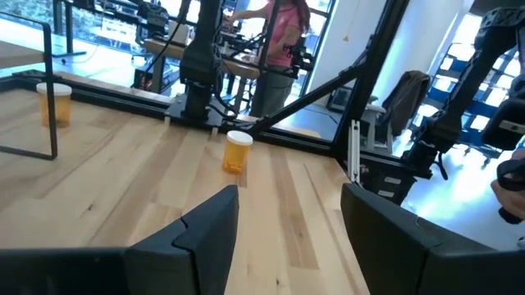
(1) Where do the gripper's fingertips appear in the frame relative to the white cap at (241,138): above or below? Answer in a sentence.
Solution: The gripper's fingertips appear below the white cap at (241,138) in the frame.
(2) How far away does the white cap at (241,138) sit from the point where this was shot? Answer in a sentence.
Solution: The distance between the lens and the white cap at (241,138) is 17.9 inches.
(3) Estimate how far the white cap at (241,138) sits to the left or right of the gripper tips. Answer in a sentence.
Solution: Relative to the jaws, the side-to-side position of the white cap at (241,138) is 2.0 inches left.
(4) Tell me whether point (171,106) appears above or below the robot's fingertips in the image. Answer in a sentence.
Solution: In the image, point (171,106) is above the robot's fingertips.
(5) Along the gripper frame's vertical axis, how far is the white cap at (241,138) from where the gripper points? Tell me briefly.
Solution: Shift 3.2 inches down.
